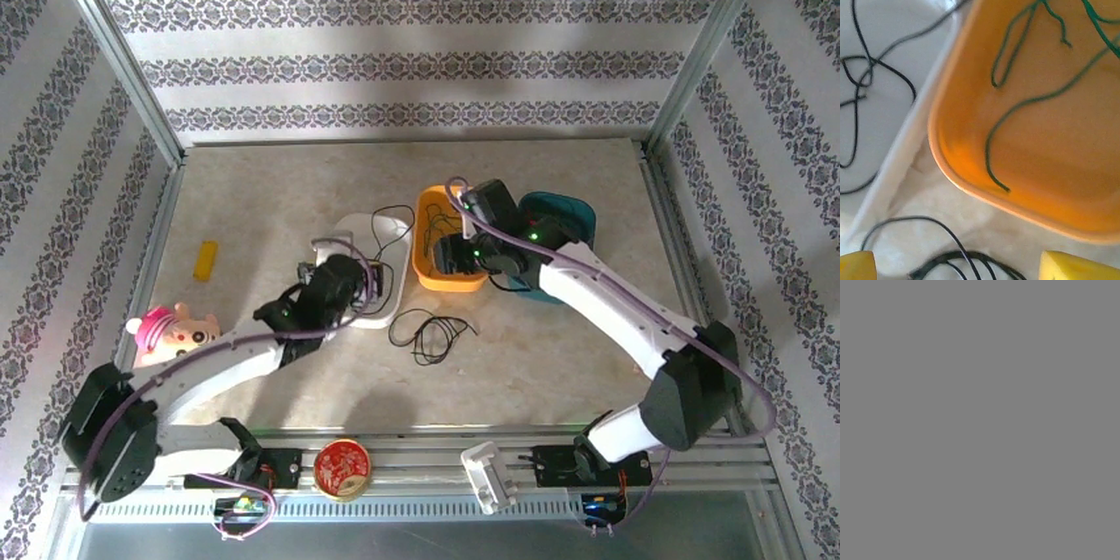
Q1. How far are the tips of the gripper jaws from the white tray @ (902, 160) in centimetres?
A1. 16.7 centimeters, roughly.

Q2. If the hand keeps moving straight where it points, how far until the fingertips are level with the orange tray @ (1078, 183) in centimetres?
A2. 14.7 centimeters in the pointing direction.

Q3. Is the tool tip left of the orange tray @ (1078, 183)? Write 1 for yes and 0 for no.
A3. 1

